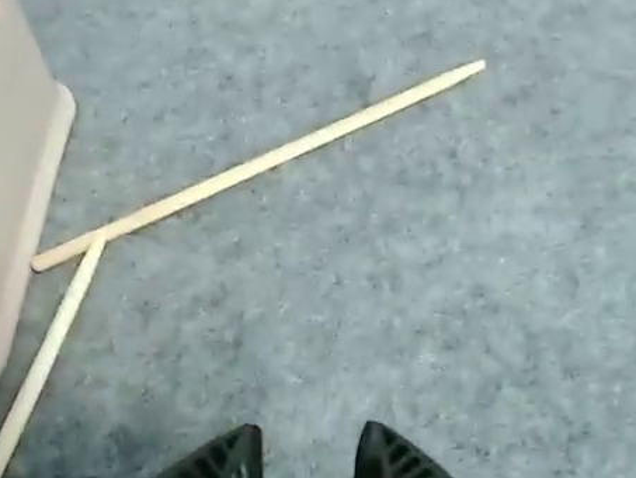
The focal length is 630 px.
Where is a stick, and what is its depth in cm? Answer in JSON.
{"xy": [164, 208], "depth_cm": 23.4}
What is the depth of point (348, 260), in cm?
21.8
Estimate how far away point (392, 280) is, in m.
0.214
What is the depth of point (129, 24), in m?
0.285
